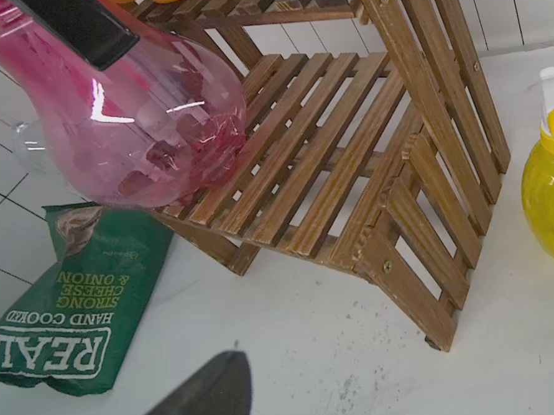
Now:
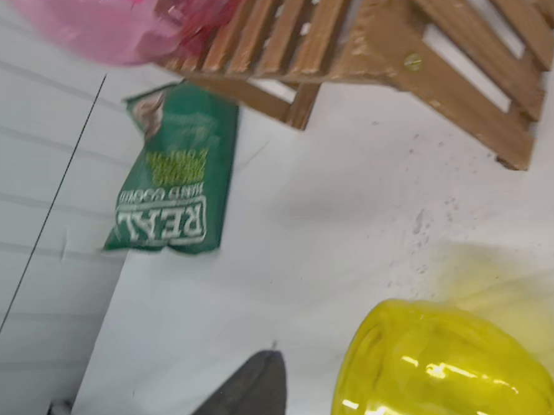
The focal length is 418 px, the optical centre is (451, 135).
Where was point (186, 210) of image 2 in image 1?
[83, 341]
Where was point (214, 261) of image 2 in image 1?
[101, 403]
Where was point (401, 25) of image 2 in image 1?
[384, 239]
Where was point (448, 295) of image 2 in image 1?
out of view
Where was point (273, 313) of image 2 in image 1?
out of view
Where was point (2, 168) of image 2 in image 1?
out of view
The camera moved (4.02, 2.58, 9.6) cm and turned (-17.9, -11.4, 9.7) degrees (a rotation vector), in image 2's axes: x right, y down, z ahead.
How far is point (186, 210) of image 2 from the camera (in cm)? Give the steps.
In image 1: (83, 341)
Lens distortion: small, but non-square pixels can throw off triangulation
Estimated depth ~ 53.3 cm
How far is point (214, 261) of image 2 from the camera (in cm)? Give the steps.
In image 1: (101, 403)
Lens distortion: small, but non-square pixels can throw off triangulation
Estimated depth ~ 50.9 cm
